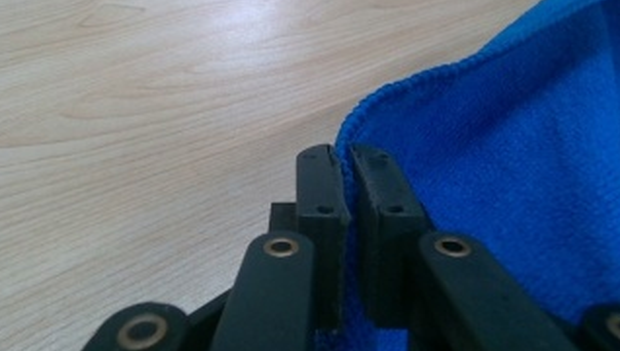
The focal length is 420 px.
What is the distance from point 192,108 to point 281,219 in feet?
0.340

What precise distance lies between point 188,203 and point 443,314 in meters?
0.108

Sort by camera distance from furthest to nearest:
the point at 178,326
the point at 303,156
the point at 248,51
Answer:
the point at 248,51 → the point at 303,156 → the point at 178,326

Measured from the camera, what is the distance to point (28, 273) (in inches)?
5.06

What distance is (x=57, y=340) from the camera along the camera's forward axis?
0.120 metres

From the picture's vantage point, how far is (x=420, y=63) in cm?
21.8

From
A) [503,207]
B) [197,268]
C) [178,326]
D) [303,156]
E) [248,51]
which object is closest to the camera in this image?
[178,326]

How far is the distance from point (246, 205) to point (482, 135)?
3.94 inches

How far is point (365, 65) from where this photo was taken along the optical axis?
0.210 metres

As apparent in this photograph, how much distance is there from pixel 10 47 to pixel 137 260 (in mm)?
119

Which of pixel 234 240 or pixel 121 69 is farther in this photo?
pixel 121 69

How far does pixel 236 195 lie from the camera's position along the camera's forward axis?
156 mm

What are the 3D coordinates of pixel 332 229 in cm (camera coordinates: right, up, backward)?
(0.4, -1.0, -8.0)

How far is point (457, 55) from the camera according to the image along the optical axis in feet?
0.746

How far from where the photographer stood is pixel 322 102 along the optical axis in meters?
0.190

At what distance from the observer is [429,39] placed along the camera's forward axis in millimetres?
231

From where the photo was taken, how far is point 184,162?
16.0 cm

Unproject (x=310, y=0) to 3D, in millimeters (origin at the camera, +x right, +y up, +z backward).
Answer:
(0, 98, -233)

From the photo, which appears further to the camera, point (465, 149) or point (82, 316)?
point (465, 149)

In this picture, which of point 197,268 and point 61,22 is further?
point 61,22

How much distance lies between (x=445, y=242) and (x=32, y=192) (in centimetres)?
13.8

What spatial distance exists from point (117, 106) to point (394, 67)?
0.131 meters

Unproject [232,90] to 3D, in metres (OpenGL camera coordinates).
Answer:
(-0.034, 0.038, -0.185)
